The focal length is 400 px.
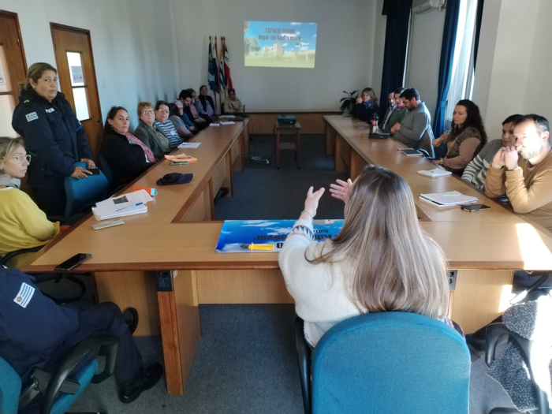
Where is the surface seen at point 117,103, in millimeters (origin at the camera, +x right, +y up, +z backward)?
(-2254, 1473, -5645)

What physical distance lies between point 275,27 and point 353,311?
28.7 feet

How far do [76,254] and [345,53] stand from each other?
8.58 m

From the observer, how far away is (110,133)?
3119 mm

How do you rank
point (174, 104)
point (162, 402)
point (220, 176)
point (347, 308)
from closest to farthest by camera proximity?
point (347, 308) < point (162, 402) < point (220, 176) < point (174, 104)

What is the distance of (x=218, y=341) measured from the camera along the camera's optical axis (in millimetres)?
2166

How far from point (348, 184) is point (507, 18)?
324 centimetres

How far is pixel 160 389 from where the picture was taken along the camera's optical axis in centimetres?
182

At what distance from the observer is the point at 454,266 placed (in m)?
1.48

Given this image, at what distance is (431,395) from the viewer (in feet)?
3.05

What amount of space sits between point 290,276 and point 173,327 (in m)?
0.76

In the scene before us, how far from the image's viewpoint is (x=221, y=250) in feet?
5.38

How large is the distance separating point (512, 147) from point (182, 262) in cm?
181

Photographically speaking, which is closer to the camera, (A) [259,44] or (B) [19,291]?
(B) [19,291]

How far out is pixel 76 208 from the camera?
256cm

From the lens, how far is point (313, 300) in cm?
109

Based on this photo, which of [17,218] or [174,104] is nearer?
[17,218]

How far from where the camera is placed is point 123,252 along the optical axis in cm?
162

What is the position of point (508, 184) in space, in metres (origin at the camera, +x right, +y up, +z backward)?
(1.20, 0.12, -2.05)

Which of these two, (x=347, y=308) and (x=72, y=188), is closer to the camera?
(x=347, y=308)

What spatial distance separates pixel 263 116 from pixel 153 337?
24.3 feet

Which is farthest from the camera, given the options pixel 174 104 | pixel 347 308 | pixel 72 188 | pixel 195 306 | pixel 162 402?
pixel 174 104

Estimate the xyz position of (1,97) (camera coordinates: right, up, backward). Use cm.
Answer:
(-230, 92, -332)
